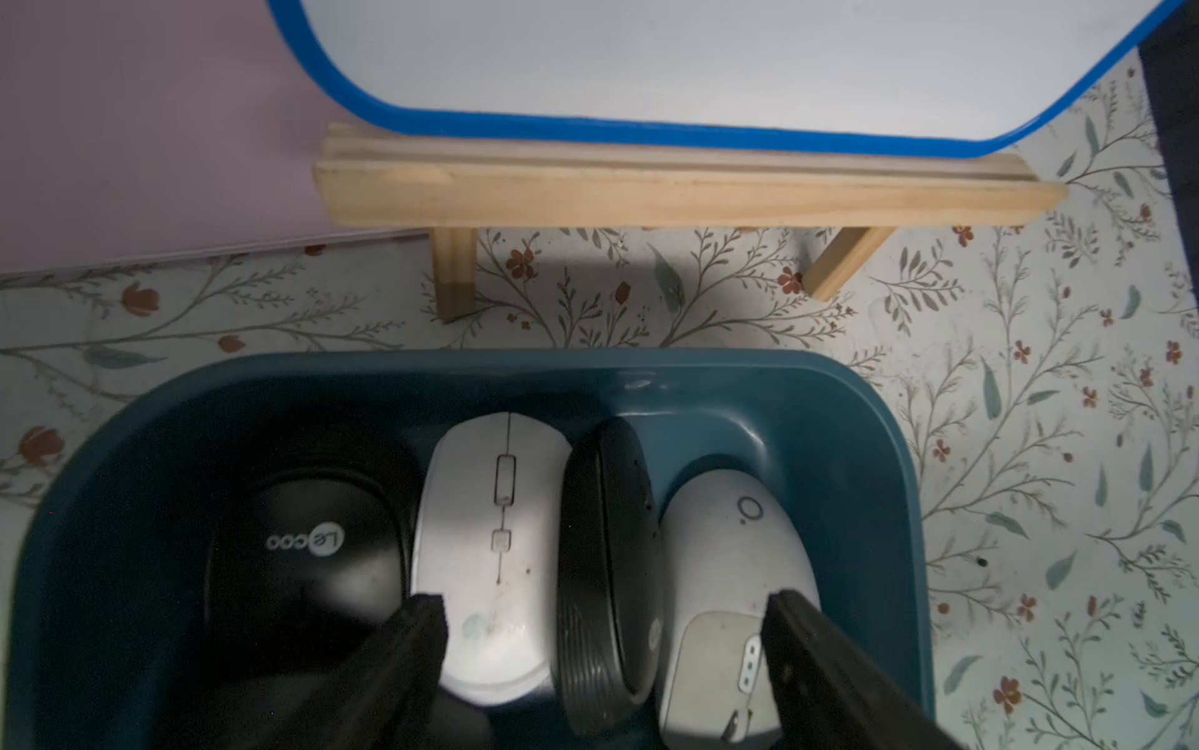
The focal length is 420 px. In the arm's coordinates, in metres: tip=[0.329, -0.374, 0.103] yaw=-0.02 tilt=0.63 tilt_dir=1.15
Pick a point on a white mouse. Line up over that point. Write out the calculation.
White mouse: pixel (484, 548)
Spot straight below the gripper: (563, 556)
Gap right in the image ~ -0.024 m
Gap up in the image ~ 0.001 m
Image right, in the arm's axes = (cos(yaw), sin(yaw)) = (cos(-0.02), sin(-0.02)) = (1.000, -0.020)
Image up, in the arm's axes = (-sin(yaw), cos(yaw)) = (0.020, 1.000)
Move = gap right * image right + gap up * image up = -0.024 * (1.000, -0.020) + 0.001 * (0.020, 1.000) = (-0.024, 0.001) m
Target = tip + move = (0.329, -0.374) + (-0.024, 0.001) = (0.305, -0.373) m
Length of the move = sqrt((-0.024)**2 + 0.001**2) = 0.024 m
Lined up to begin with (within 0.02 m)? 0.024 >= 0.02, so no
